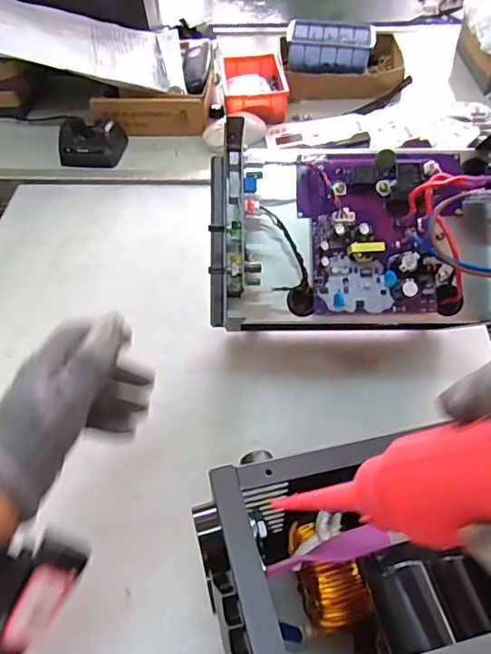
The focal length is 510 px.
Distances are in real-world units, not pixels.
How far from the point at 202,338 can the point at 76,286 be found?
171mm

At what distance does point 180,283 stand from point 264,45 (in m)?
0.712

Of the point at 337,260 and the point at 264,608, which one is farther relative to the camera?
the point at 337,260

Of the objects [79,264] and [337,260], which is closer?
[337,260]

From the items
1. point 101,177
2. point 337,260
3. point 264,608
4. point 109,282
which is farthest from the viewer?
point 101,177

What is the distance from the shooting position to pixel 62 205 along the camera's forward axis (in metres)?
0.687

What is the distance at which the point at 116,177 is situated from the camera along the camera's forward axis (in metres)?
0.735

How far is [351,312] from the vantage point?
415 mm

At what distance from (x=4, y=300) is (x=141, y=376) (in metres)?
0.290

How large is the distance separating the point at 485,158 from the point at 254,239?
0.677ft

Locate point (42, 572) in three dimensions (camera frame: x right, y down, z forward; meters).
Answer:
(-0.115, 0.139, 0.289)

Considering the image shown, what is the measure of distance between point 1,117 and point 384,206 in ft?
2.305

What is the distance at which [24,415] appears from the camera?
289 mm

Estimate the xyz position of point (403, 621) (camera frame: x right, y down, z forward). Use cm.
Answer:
(7.8, 14.6, 25.4)

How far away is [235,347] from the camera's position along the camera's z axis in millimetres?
536

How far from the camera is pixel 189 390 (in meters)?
0.502

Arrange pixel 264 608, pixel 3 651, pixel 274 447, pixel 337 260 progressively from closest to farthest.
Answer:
pixel 264 608 < pixel 3 651 < pixel 337 260 < pixel 274 447

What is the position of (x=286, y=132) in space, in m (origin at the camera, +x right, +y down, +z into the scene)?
(0.062, -0.294, 0.775)

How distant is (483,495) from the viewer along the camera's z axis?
0.500ft

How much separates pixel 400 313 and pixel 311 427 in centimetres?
13.7

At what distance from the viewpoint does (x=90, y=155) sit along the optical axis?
733 millimetres

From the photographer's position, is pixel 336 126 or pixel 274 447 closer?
pixel 274 447

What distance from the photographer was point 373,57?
0.894 metres
